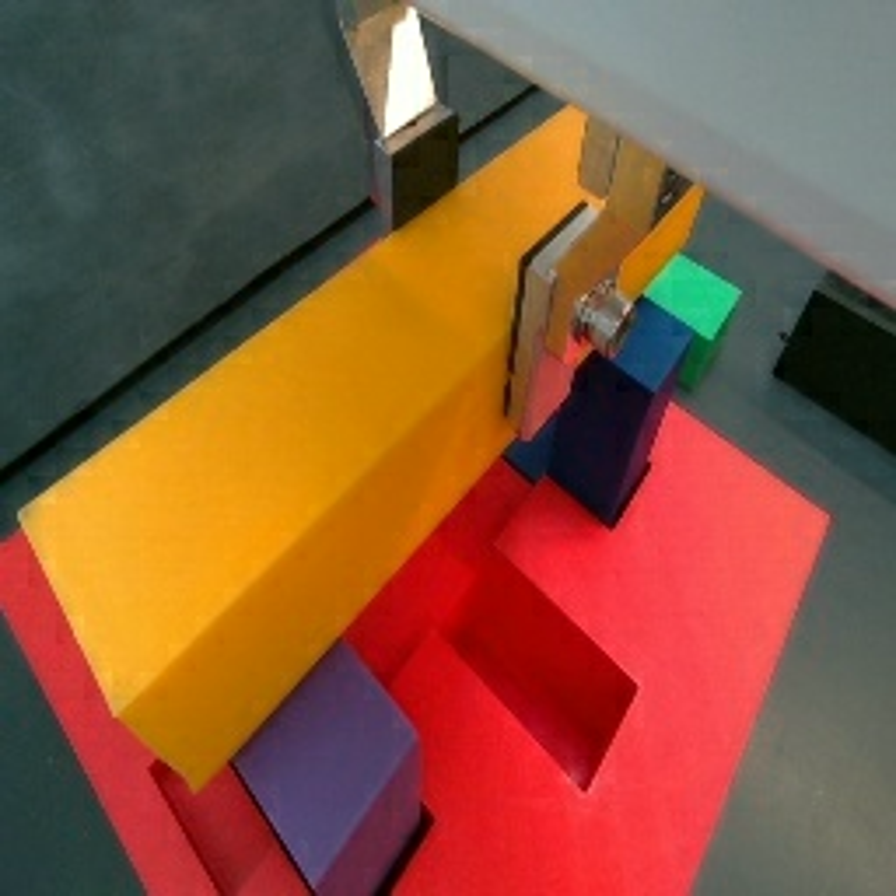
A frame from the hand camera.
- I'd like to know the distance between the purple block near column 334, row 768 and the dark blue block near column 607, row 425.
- 12.2 cm
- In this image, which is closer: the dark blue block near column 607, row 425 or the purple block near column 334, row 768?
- The purple block, by the look of it.
